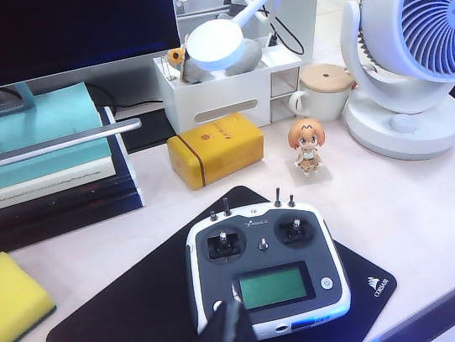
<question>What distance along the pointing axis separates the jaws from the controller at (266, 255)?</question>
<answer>26.3 cm</answer>
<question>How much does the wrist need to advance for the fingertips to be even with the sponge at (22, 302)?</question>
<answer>22.1 cm</answer>
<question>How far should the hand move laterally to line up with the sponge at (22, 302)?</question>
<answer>left 26.4 cm</answer>
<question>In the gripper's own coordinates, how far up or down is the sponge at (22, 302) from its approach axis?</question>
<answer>down 26.4 cm</answer>
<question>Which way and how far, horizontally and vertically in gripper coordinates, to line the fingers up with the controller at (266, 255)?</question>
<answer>right 0.4 cm, down 23.4 cm</answer>
